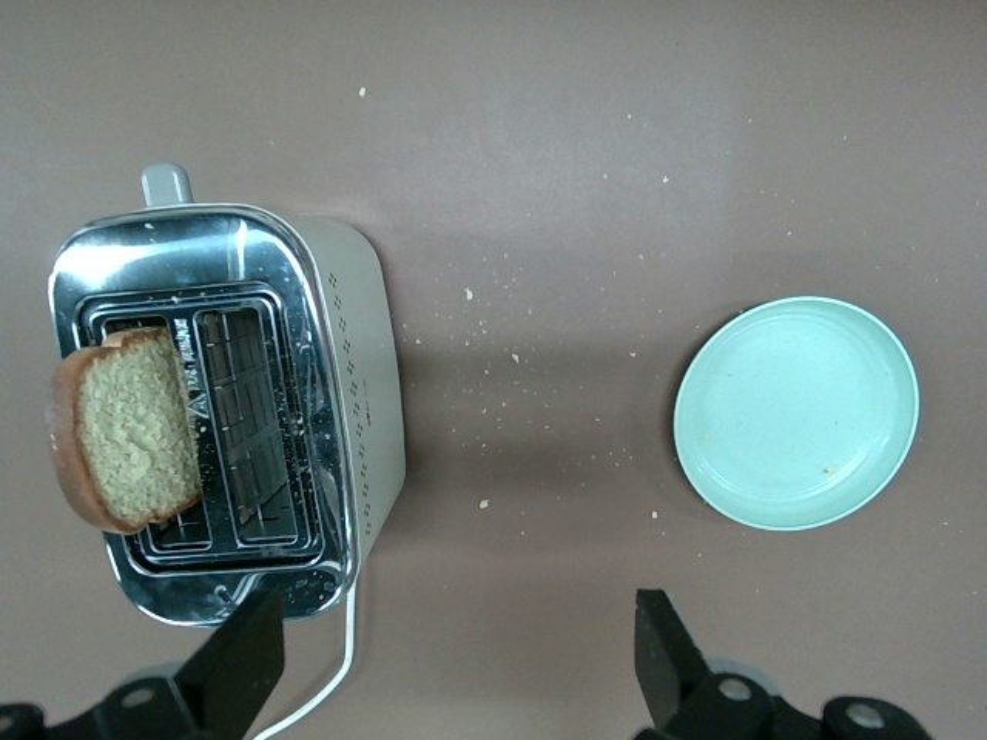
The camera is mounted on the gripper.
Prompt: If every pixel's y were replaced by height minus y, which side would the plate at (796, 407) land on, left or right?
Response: right

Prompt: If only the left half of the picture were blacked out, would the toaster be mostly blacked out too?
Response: yes

